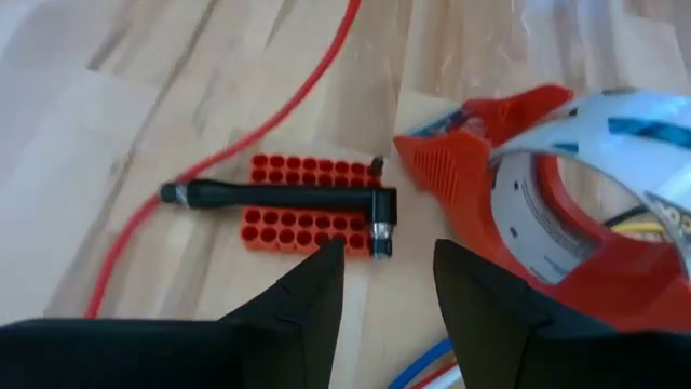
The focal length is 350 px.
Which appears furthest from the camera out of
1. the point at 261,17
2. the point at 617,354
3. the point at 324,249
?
the point at 261,17

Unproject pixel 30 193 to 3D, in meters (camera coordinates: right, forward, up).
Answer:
(-0.147, 0.160, 0.002)

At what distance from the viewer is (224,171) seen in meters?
0.179

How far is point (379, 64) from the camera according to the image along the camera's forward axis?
0.223m

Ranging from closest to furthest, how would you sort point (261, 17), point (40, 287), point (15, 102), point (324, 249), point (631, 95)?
point (324, 249), point (631, 95), point (40, 287), point (15, 102), point (261, 17)

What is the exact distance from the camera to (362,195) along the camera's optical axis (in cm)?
15.6

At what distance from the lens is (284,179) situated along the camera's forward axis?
0.164m

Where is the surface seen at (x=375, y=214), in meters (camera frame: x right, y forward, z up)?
(0.011, 0.152, -0.007)

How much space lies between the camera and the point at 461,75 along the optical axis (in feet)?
0.757

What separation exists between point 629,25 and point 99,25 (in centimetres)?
38.4

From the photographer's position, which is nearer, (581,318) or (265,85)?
(581,318)

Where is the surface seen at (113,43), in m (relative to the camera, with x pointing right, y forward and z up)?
(-0.136, 0.200, 0.089)

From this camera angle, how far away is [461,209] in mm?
169

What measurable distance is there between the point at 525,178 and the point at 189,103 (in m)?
0.182

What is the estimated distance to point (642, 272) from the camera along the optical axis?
133 mm

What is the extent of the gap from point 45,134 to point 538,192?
25.0 centimetres

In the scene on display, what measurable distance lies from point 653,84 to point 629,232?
13.6cm

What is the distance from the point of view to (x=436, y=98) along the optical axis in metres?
0.219

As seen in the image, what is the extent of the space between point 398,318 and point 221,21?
205 mm

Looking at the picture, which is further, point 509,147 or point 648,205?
point 509,147

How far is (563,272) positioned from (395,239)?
0.259ft

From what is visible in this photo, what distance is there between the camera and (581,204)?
0.668ft

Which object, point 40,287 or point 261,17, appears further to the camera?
point 261,17
